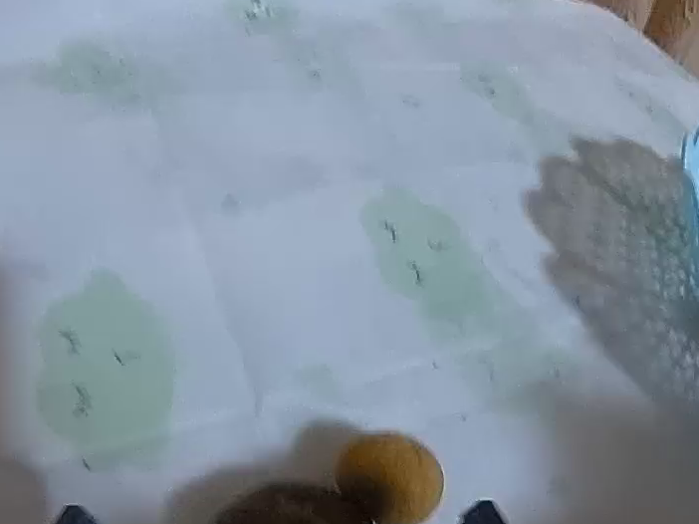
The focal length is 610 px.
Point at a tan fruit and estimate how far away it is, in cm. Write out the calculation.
Pixel: (390, 479)
Edge pixels: (351, 439), (433, 514)
Span in the image = sqrt((433 - 351)^2 + (514 - 439)^2) = 111 px
Real span: about 2.8 cm
Distance from the camera = focal length * real span / span in the image = 610 * 2.8 / 111 = 15.4 cm
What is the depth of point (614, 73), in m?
0.366
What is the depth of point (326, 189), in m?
0.239
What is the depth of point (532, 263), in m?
0.228
